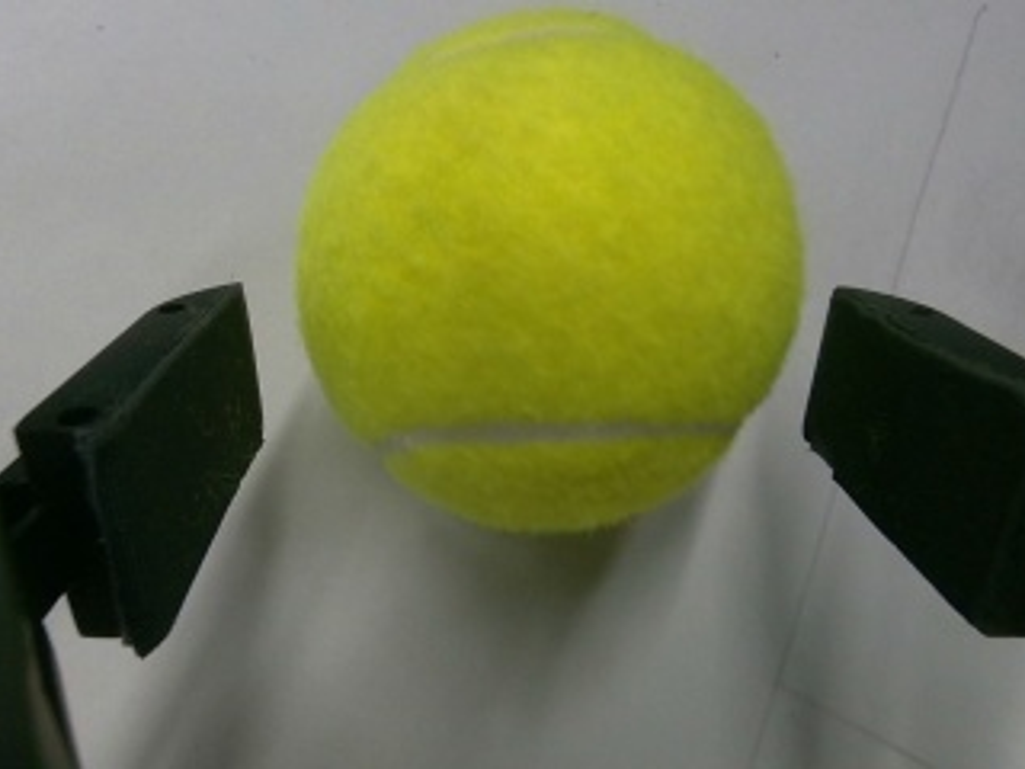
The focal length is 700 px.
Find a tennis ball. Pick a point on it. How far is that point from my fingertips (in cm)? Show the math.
Where the fingertips would meet: pixel (520, 354), depth ≈ 10.8 cm
Tennis ball: pixel (549, 254), depth ≈ 6.7 cm
Forward = object depth − fingertip depth = 6.7 − 10.8 = -4.1 cm
Right of the fingertips ≈ 0.1 cm
Down from the fingertips ≈ -0.8 cm
Straight-line distance = √(forward² + right² + down²) = √((-4.1)² + 0.1² + (-0.8)²) = 4.2 cm
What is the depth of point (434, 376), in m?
0.073
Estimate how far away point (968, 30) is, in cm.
18.3
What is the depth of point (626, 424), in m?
0.072
